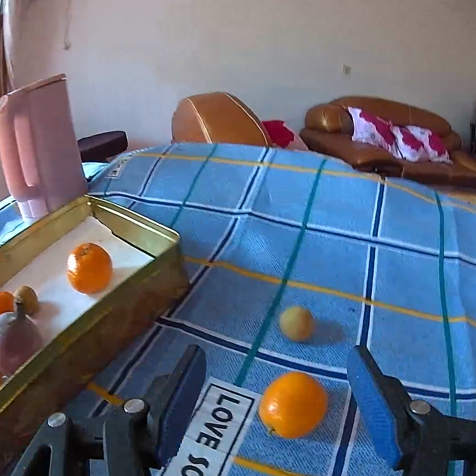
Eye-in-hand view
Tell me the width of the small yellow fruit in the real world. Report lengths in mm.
26mm

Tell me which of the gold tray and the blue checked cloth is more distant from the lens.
the blue checked cloth

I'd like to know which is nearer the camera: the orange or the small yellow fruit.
the orange

